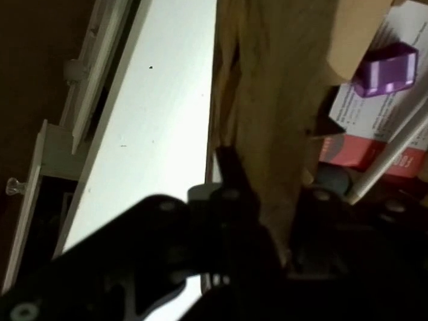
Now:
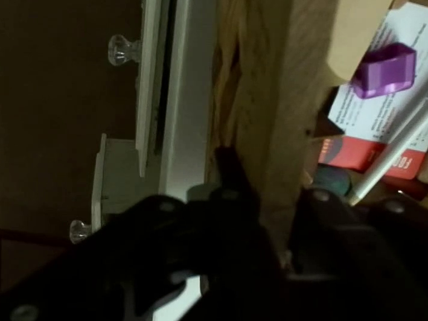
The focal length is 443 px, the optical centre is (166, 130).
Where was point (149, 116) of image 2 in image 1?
[86, 115]
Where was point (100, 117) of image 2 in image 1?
[26, 98]
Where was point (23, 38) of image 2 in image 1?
out of view
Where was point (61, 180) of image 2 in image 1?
out of view
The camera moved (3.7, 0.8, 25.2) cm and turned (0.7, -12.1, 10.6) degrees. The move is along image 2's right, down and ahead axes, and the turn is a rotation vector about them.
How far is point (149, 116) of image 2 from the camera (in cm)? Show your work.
In image 1: (86, 115)
Lens distortion: small
Corrected for the turn = (86, 115) rotated by (-0.7, 12.1, -10.6) degrees = (179, 127)
Parallax in x = 179 - 149 = 30 px
Pixels from centre = 179 - 166 = 13 px
Depth = (focal length * move right - pixels from centre * move ahead) / parallax = (443 * 3.7 - 13 * 25.2) / 30 = (1639.1 - 327.6) / 30 = 1311.5 / 30 = 43.7 cm
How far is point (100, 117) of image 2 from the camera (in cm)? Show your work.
In image 1: (26, 98)
Lens distortion: small
Corrected for the turn = (26, 98) rotated by (-0.7, 12.1, -10.6) degrees = (121, 121)
Parallax in x = 121 - 100 = 21 px
Pixels from centre = 121 - 166 = -45 px
Depth = (focal length * move right - pixels from centre * move ahead) / parallax = (443 * 3.7 - (-45) * 25.2) / 21 = (1639.1 - (-1134)) / 21 = 2773.1 / 21 = 132.1 cm
